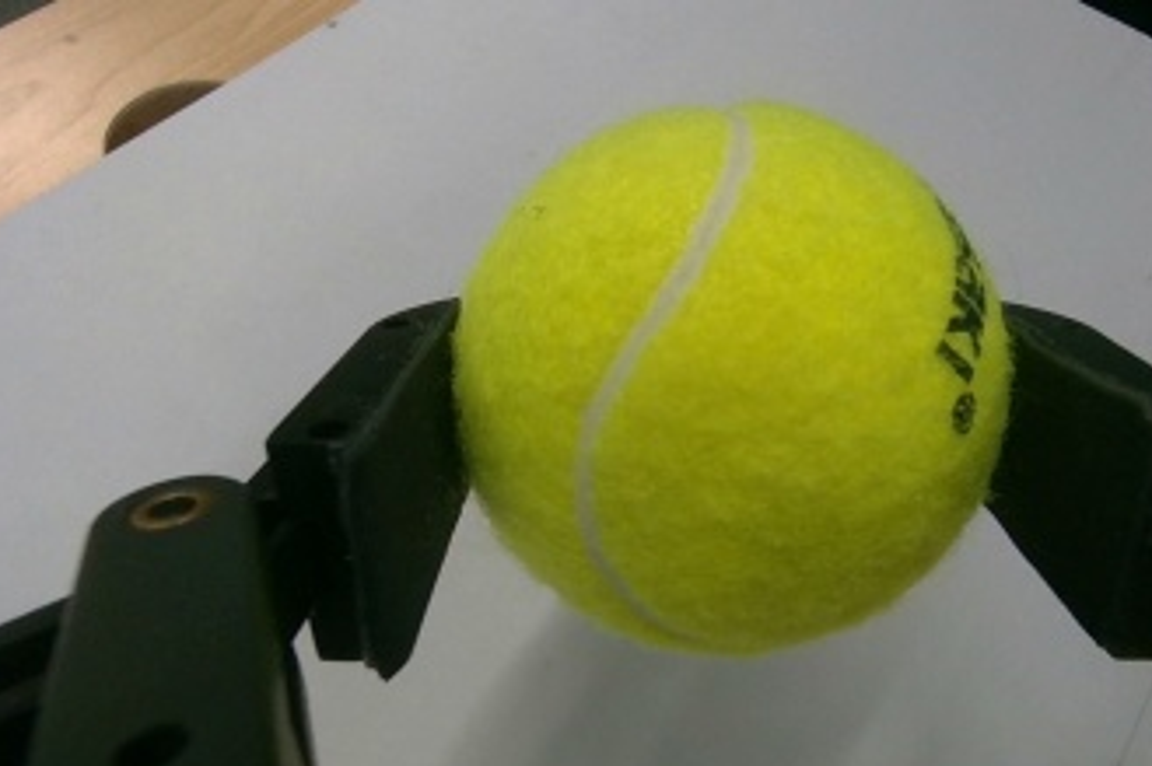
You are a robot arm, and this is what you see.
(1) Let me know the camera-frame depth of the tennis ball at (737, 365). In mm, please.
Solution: 77 mm
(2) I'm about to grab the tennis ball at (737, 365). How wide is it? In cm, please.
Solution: 6.5 cm
